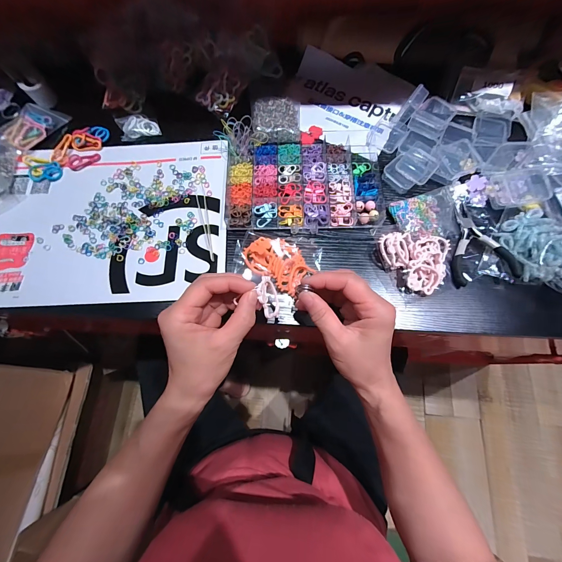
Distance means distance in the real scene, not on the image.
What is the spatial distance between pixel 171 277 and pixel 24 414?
63.9 cm

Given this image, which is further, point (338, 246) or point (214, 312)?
point (338, 246)

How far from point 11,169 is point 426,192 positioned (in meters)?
0.586

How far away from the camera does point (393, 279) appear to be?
346 millimetres

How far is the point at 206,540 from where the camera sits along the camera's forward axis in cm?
21.8

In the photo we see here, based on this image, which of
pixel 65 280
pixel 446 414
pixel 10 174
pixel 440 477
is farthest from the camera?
pixel 446 414

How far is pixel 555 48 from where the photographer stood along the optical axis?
38.7 centimetres

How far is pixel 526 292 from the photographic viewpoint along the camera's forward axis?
1.125ft

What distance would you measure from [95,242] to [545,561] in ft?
4.710

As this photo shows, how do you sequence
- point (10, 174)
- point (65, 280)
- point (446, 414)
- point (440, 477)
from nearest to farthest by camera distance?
point (440, 477) → point (65, 280) → point (10, 174) → point (446, 414)

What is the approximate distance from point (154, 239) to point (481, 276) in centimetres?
42.5

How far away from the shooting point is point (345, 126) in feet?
1.356

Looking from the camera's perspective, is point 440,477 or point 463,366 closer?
point 440,477

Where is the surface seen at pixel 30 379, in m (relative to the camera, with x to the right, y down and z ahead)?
(-0.615, 0.242, 0.672)

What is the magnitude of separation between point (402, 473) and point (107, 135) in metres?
0.588

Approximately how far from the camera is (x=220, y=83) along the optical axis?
41.1 centimetres

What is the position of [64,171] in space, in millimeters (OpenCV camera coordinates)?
(-315, -159, 397)

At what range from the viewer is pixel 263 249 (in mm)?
338

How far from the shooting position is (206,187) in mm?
385

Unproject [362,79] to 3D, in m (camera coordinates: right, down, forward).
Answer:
(0.129, -0.320, 0.434)

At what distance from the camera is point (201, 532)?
0.224 m

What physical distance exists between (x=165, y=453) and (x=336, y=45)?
587 millimetres

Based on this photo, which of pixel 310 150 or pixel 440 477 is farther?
pixel 310 150
